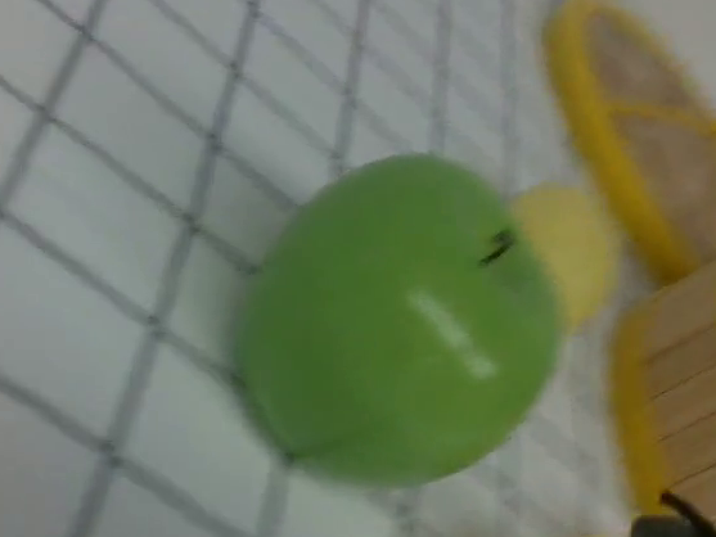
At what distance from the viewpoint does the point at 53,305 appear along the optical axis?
26.1 centimetres

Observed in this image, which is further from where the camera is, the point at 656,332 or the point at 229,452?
the point at 656,332

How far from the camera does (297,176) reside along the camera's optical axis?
0.365m

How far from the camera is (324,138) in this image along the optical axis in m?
0.392

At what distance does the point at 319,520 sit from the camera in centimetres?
29.3

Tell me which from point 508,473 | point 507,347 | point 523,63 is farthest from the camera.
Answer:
point 523,63

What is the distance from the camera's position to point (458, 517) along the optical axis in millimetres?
342

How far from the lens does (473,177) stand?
0.292 meters

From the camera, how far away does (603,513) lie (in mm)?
415

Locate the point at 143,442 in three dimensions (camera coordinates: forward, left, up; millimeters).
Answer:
(260, 48, -39)

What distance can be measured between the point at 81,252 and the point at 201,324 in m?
0.037

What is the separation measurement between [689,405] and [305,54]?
197 millimetres

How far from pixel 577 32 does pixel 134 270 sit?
38.7cm

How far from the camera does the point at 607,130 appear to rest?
0.575 meters

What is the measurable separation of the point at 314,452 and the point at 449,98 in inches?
9.49

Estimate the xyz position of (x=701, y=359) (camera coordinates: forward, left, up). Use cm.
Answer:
(45.1, -13.3, -3.5)

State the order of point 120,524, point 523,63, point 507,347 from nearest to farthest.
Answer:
point 120,524
point 507,347
point 523,63

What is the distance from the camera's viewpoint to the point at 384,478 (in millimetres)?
283

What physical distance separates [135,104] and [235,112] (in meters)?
0.043

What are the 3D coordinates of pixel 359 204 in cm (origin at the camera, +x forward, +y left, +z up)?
(27.2, 0.0, 1.5)

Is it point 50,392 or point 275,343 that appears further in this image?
point 275,343

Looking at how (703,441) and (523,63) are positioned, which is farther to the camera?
(523,63)
